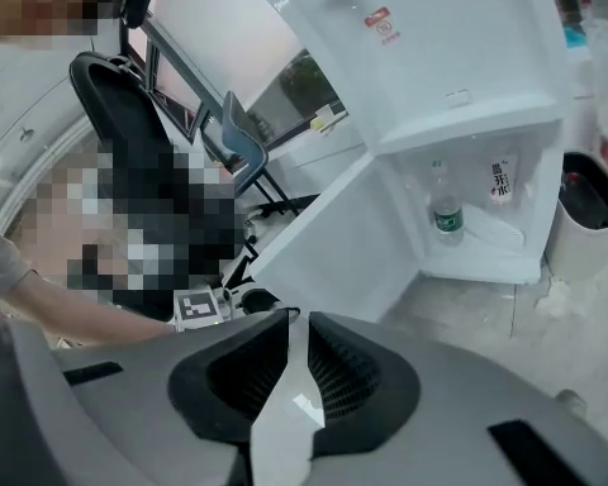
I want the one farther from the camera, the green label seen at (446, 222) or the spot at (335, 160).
spot at (335, 160)

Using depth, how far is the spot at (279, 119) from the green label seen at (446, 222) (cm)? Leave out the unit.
128.1

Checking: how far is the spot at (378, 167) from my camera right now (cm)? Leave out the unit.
31.2

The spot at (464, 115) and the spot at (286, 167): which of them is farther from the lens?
spot at (286, 167)

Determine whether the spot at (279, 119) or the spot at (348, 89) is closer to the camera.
spot at (348, 89)

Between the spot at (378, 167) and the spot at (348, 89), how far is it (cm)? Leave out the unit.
14.4

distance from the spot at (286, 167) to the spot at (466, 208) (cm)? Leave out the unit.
87.7

